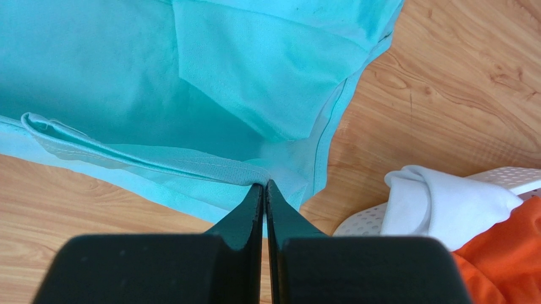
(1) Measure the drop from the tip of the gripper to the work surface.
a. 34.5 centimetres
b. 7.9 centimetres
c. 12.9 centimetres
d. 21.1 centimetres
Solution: c
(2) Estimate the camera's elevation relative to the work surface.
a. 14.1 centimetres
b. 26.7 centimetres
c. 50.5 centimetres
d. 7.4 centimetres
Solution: b
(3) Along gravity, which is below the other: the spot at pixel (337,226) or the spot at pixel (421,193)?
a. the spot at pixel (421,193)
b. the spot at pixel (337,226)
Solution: b
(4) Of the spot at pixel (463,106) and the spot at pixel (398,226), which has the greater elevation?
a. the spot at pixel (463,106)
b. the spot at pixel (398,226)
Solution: b
